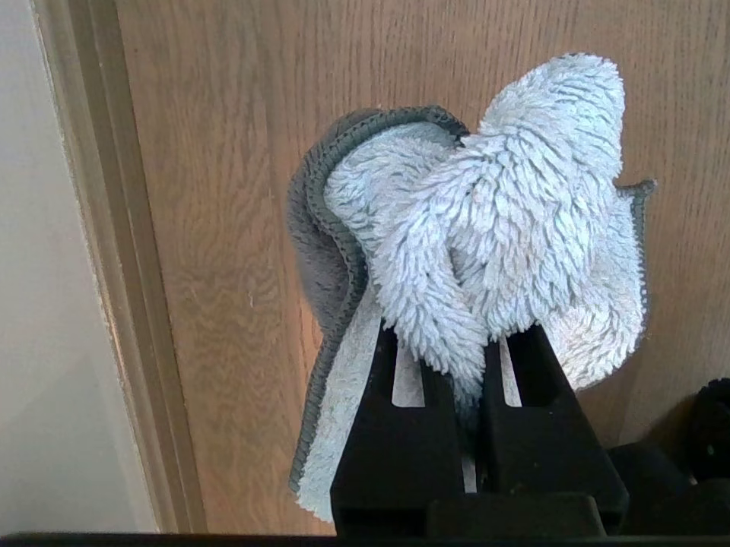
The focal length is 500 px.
Looking at this photo, what's the depth of the spot at <300, 114>, in mm? No need to be exact.
=> 426 millimetres
In this image, which is closer: the spot at <192, 237> or the spot at <97, 63>?
=> the spot at <97, 63>
Calculate the distance from the spot at <97, 63> to the spot at <166, 354>. Measure in mm. No need to be exact.
=> 269 millimetres
What's the range from the camera to the spot at <211, 289>, in mm? No need to be exact.
=> 499 millimetres
please estimate depth for the spot at <245, 332>
Measure in mm. No need to be exact.
=> 517 millimetres
